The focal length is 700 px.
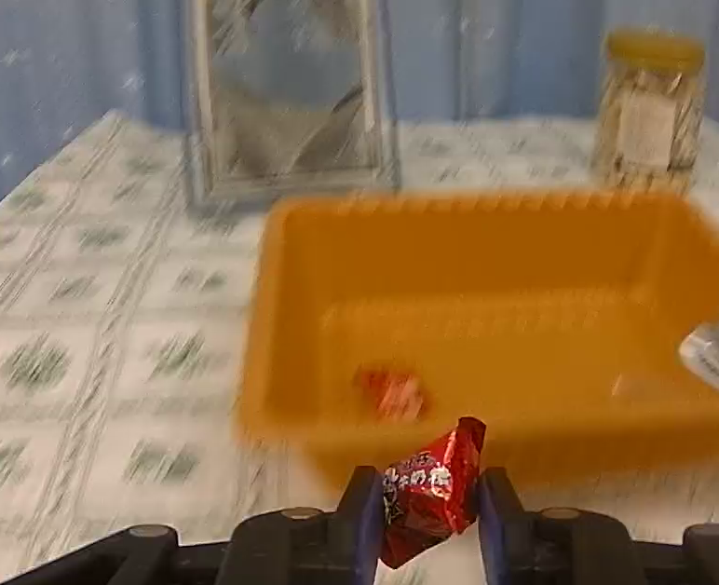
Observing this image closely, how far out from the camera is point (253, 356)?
11.84 inches

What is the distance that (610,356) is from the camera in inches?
15.44

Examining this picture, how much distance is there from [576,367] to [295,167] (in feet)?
0.949

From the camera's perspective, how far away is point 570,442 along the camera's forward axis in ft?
0.915

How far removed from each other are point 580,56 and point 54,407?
75.8 centimetres

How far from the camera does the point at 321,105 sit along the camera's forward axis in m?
0.559

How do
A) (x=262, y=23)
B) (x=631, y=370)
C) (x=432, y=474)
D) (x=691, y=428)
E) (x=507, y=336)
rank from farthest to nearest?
(x=262, y=23)
(x=507, y=336)
(x=631, y=370)
(x=691, y=428)
(x=432, y=474)

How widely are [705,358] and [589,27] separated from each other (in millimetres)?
753

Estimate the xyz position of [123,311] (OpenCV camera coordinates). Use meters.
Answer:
(-0.160, 0.012, 0.451)

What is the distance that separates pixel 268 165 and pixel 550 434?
36.8cm

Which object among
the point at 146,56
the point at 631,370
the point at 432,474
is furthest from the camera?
the point at 146,56

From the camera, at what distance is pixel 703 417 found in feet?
0.855

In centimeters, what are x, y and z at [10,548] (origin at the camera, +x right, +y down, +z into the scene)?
(-16.7, 11.7, 28.3)

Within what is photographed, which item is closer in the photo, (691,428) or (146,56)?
(691,428)

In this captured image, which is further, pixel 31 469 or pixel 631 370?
pixel 631 370

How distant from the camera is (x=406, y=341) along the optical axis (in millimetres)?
413

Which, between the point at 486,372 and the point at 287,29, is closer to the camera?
the point at 486,372

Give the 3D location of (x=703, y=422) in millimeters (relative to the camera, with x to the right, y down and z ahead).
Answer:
(143, 54, 262)

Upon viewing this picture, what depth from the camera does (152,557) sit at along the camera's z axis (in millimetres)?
88

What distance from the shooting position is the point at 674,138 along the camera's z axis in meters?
0.571

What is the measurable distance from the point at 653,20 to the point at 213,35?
569 millimetres

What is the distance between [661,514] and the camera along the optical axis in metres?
0.287

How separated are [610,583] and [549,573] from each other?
16 millimetres
